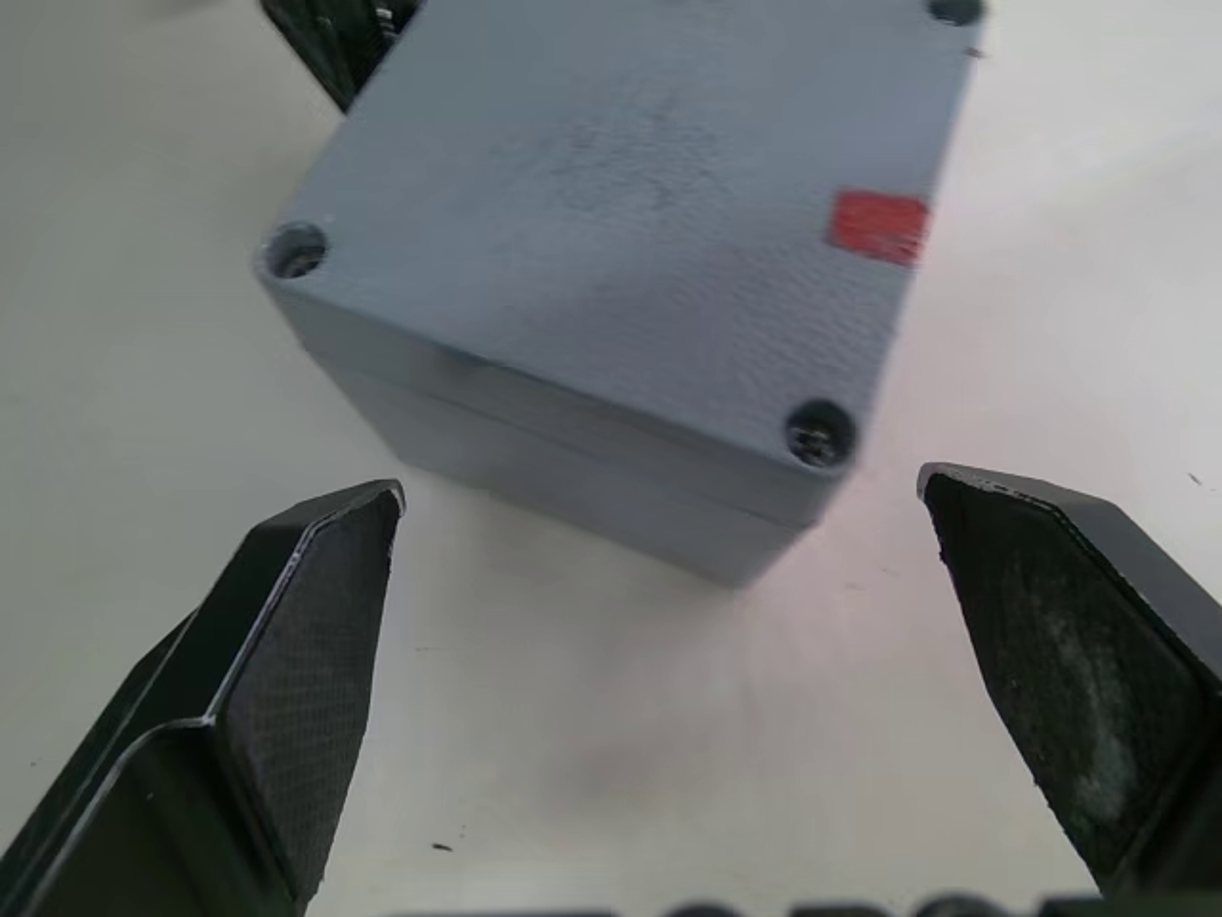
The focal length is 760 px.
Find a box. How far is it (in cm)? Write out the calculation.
Pixel: (631, 251)
Edge pixels: (334, 137), (902, 306)
Apparent span = sqrt((902 - 334)^2 + (306 - 137)^2) = 593 px
Real span ≈ 7.3 cm
Distance = focal length * real span / apparent span = 760 * 7.3 / 593 = 9.4 cm
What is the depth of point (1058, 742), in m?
0.07
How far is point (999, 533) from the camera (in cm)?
8.4
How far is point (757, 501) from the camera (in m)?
0.09
